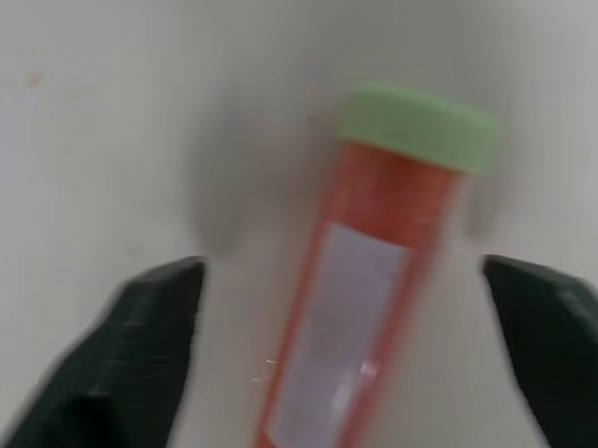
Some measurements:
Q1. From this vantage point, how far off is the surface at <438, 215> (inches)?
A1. 3.7 in

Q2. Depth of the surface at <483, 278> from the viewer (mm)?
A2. 97 mm

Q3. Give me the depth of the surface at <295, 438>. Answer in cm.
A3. 10.2 cm

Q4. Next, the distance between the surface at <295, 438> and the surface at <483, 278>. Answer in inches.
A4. 2.4 in

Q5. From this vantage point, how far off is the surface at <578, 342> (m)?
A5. 0.065 m

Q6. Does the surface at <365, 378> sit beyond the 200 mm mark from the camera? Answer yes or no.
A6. no

